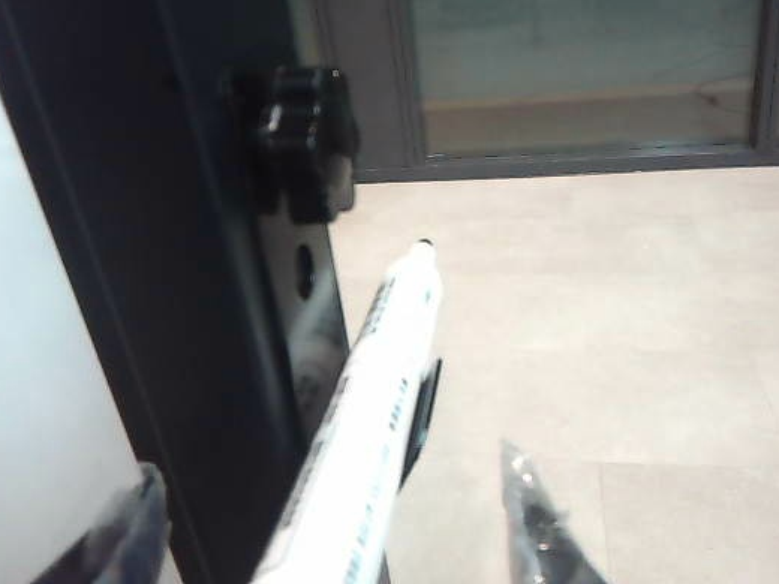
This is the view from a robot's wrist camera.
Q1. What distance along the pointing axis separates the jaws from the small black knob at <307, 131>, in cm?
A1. 2 cm.

